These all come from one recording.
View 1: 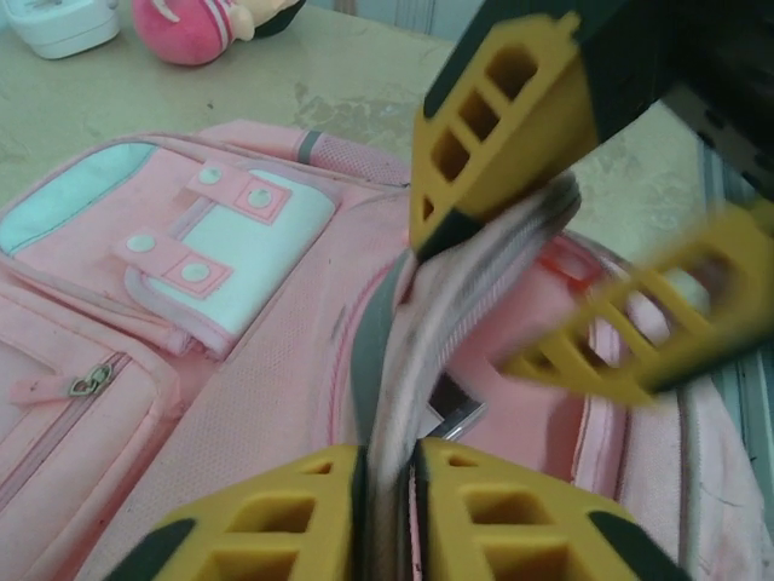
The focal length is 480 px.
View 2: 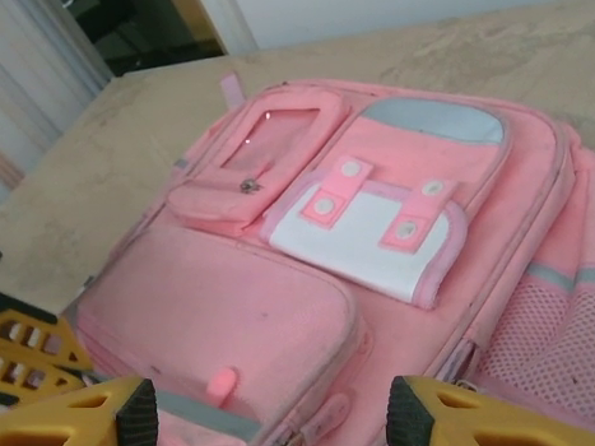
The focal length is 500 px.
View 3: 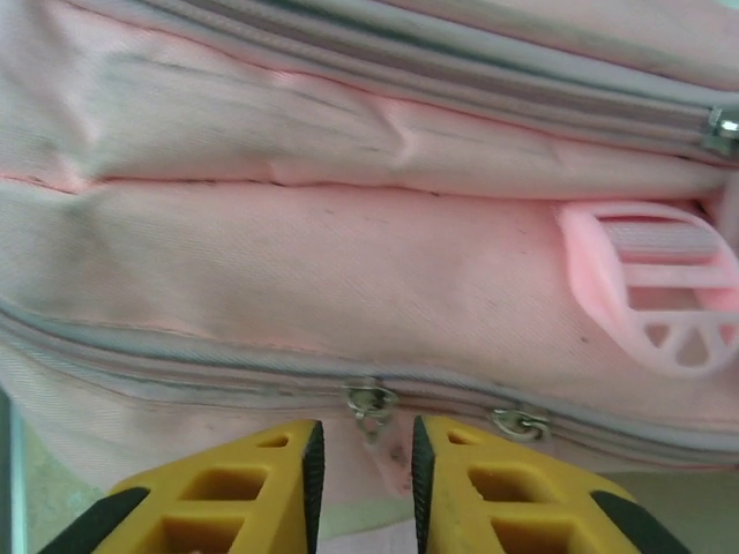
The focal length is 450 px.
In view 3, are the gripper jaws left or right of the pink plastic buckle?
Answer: left
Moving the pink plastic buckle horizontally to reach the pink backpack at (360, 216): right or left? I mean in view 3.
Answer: left
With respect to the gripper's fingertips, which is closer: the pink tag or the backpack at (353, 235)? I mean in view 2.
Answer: backpack
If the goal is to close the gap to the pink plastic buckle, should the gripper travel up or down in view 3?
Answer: up
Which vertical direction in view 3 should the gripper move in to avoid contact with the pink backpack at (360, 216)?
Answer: down
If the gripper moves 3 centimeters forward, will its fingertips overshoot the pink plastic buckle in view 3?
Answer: Yes
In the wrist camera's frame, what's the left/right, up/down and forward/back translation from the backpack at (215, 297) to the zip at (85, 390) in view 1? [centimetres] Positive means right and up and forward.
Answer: [-4.5, -3.7, -2.5]
